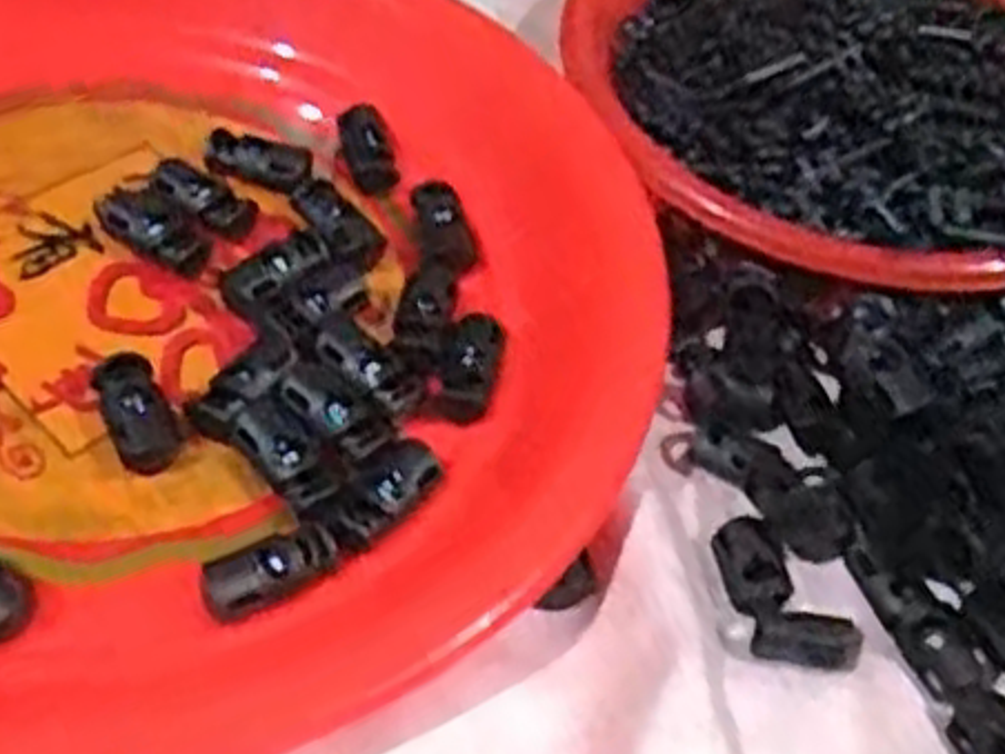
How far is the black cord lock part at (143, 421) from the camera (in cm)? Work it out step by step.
Edge pixels: (109, 356), (164, 470)
Physical size: about 2.7 cm
Apparent size = sqrt((164 - 109)^2 + (470 - 356)^2) = 127 px
Focal length: about 1360 px
Depth = focal length * physical size / apparent size = 1360 * 2.7 / 127 = 28.9 cm
